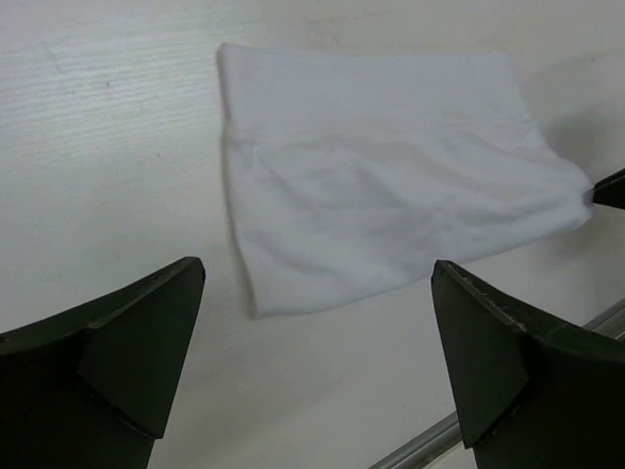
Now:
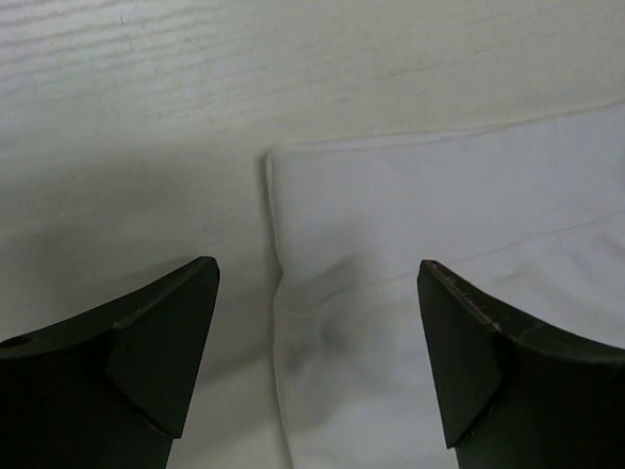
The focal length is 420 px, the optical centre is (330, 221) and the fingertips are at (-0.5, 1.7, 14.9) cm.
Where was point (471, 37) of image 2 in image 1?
[365, 6]
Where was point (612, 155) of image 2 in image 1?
[476, 83]
